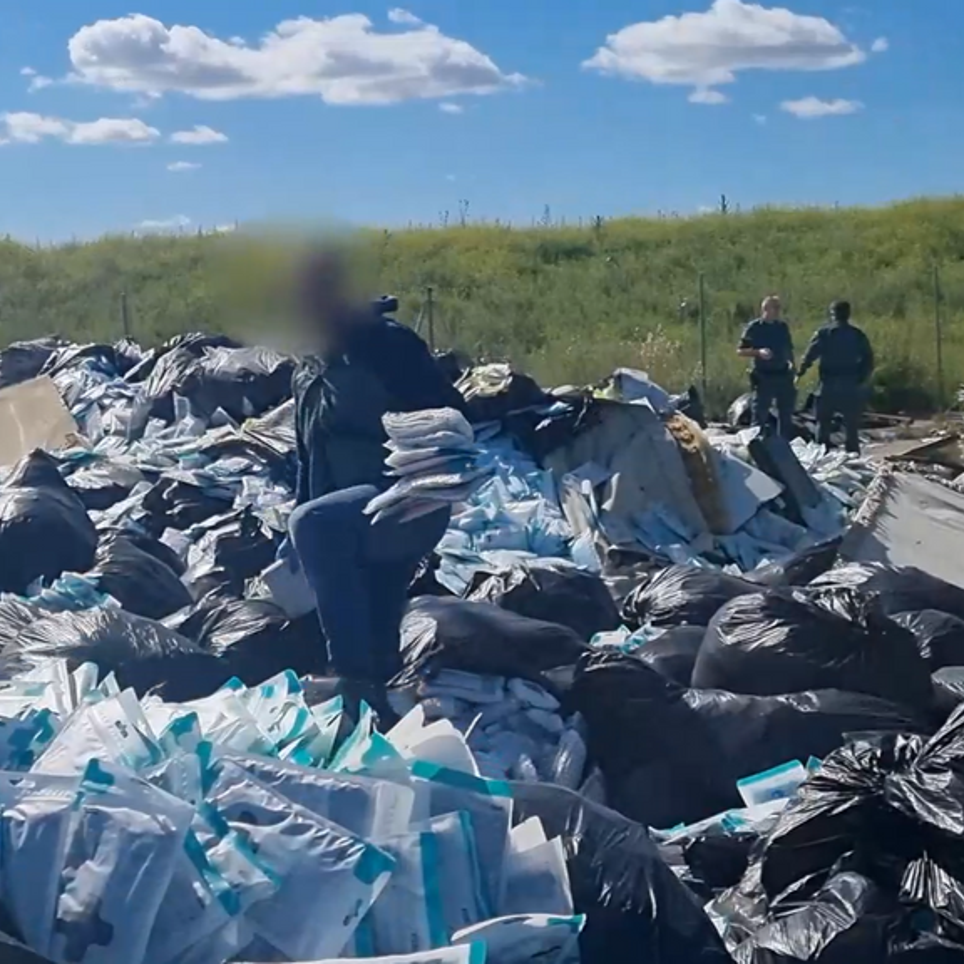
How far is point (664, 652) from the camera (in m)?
4.457
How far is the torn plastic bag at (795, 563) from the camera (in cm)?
587.9
